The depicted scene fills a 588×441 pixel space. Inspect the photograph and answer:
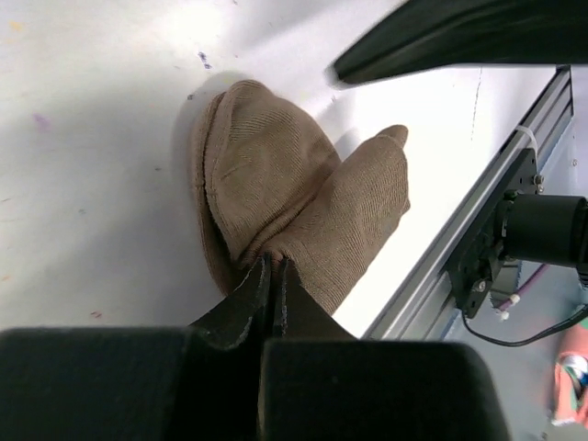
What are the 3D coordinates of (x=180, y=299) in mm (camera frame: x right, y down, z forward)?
(-45, 31, 144)

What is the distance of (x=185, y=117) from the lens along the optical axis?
13.7 cm

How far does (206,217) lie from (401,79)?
6.44 inches

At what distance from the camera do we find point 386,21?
0.266ft

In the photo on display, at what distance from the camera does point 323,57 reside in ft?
0.599

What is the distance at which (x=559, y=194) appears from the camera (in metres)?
0.502

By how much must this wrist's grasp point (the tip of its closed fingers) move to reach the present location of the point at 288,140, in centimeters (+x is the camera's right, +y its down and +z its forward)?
(0.4, -5.4, 0.7)

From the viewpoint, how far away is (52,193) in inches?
4.39

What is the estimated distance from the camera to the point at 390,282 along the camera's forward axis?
0.800 ft

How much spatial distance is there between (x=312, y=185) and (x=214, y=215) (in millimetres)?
50

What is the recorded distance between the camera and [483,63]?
0.307 feet

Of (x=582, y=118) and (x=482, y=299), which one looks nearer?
(x=482, y=299)

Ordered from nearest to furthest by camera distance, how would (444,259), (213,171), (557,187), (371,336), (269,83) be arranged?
(213,171) < (269,83) < (371,336) < (444,259) < (557,187)

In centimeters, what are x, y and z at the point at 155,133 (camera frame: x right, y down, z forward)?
(-5.0, -3.3, 13.1)

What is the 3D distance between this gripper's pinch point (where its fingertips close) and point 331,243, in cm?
2.4

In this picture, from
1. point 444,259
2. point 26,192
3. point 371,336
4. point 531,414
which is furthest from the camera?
point 531,414

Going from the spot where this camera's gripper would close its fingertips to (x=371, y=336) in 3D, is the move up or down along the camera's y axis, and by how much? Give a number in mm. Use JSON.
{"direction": "down", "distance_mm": 57}

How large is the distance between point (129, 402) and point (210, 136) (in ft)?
0.394

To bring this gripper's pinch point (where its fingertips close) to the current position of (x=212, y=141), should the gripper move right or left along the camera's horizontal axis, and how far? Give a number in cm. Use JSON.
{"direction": "left", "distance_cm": 2.5}

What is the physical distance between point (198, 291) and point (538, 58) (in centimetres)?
13.5

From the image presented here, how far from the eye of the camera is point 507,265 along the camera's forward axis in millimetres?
376

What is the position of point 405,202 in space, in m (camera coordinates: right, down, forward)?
(0.054, -0.010, 0.171)

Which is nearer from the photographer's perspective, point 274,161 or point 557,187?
point 274,161

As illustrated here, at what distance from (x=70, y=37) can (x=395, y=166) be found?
5.09 inches

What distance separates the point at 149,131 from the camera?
0.423 feet

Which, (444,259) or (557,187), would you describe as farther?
(557,187)

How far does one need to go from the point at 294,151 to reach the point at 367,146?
1.30 inches
